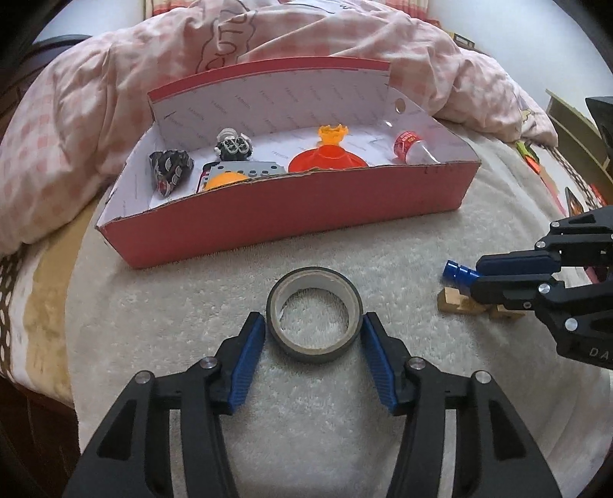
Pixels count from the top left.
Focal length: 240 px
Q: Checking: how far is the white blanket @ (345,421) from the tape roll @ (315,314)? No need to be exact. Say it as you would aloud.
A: sixty millimetres
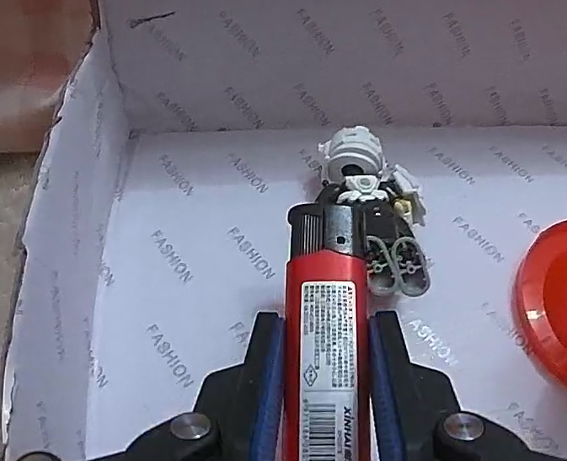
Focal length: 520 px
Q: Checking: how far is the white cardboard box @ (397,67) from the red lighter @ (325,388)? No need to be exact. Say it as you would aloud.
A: one hundred twenty-seven millimetres
